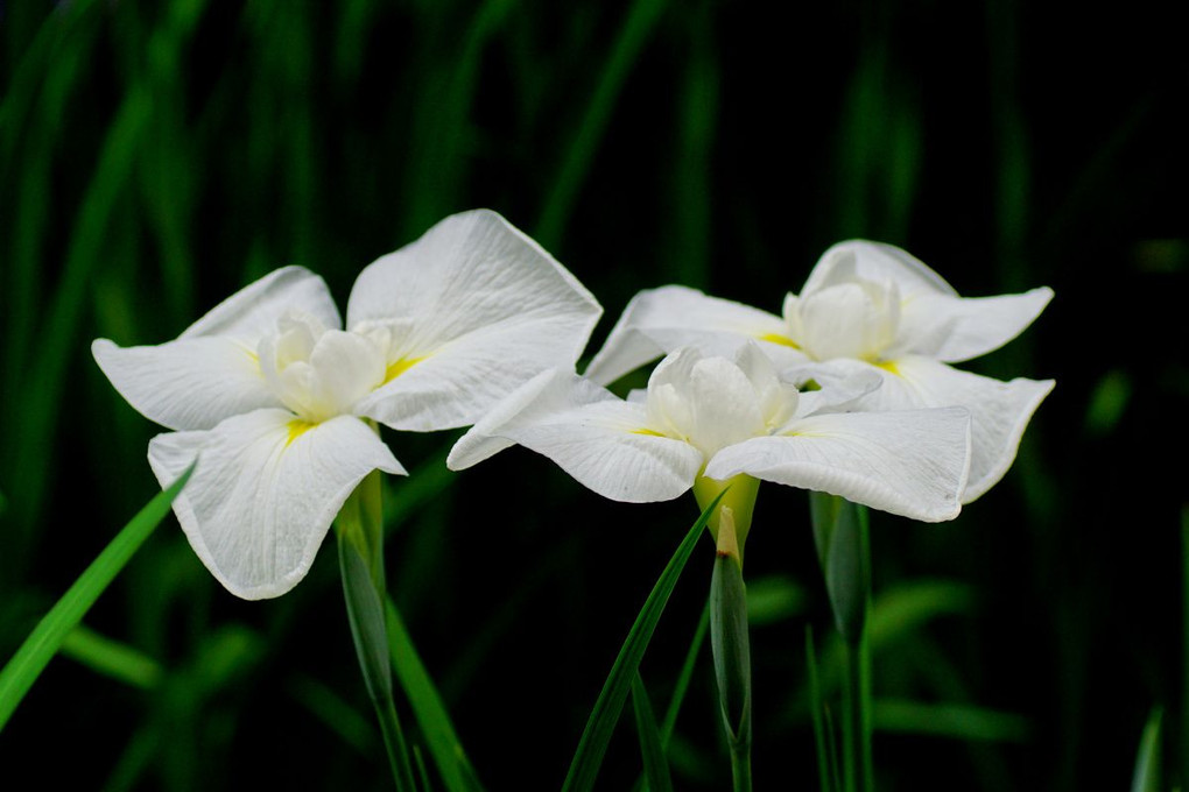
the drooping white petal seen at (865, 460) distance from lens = 44.1 centimeters
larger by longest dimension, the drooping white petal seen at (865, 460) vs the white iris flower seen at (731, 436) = the white iris flower
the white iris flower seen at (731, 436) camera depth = 46.4 centimeters
